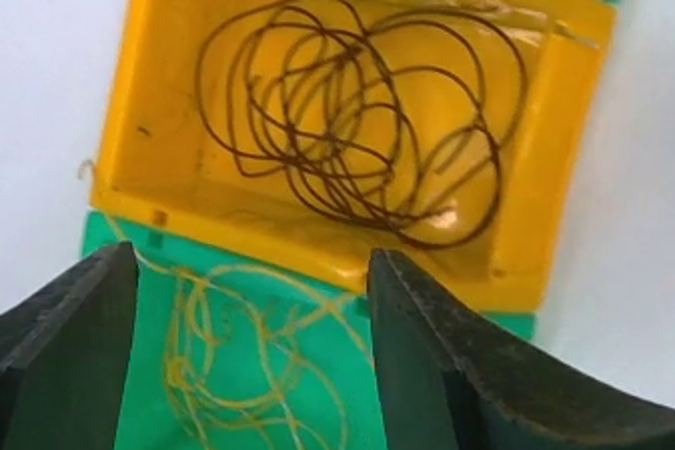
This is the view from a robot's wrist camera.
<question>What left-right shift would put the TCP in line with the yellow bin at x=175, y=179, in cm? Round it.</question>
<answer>4 cm left</answer>
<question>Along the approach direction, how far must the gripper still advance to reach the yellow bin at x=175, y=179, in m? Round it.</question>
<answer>0.14 m</answer>
